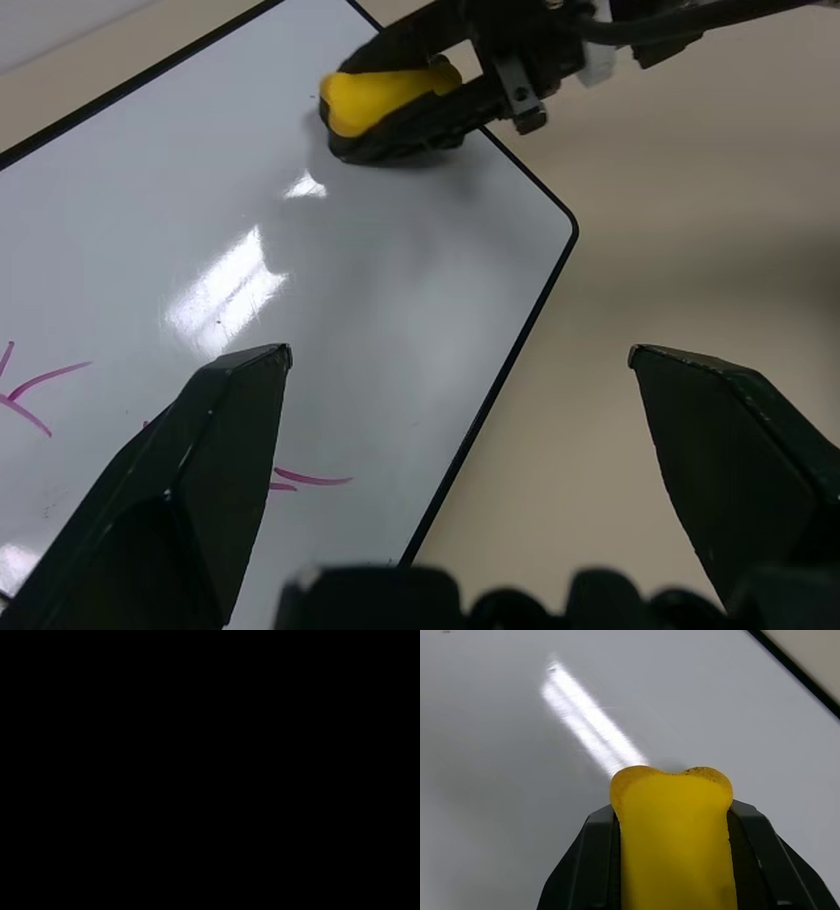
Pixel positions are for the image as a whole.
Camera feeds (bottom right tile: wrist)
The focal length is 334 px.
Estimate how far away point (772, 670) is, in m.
0.121
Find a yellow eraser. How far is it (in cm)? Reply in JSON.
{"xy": [675, 869], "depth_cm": 7.1}
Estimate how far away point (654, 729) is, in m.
0.119
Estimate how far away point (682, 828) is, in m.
0.076
